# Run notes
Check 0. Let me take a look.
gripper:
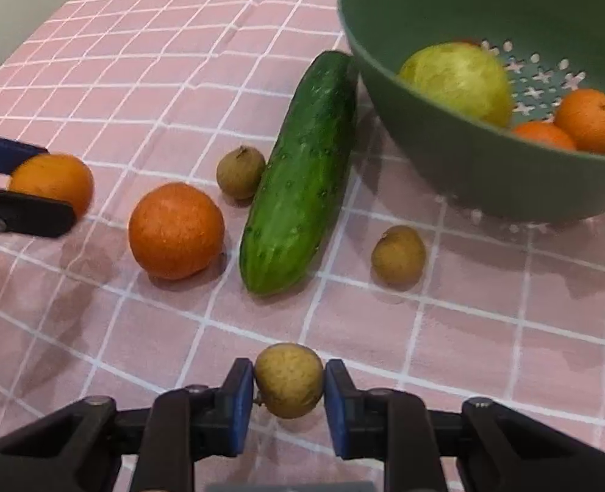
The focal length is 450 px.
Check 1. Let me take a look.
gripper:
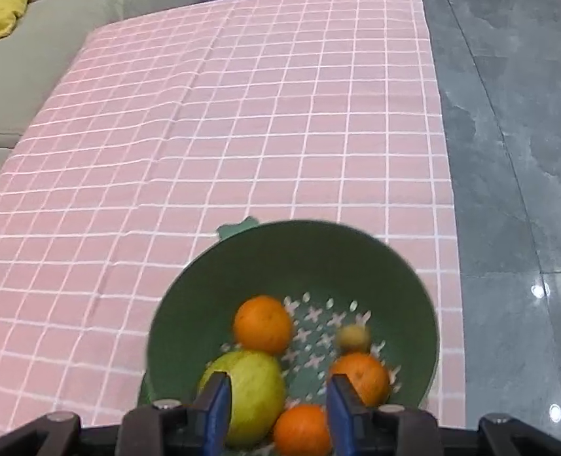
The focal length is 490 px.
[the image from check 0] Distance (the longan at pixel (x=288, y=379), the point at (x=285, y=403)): 0.7 cm
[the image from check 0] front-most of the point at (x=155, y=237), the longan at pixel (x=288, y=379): The longan at pixel (x=288, y=379)
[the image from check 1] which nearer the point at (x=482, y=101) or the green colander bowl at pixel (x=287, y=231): The green colander bowl at pixel (x=287, y=231)
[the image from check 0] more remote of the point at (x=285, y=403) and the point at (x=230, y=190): The point at (x=230, y=190)
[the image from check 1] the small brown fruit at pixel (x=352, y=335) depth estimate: 37.1 cm
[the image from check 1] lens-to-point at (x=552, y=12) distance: 153.9 cm
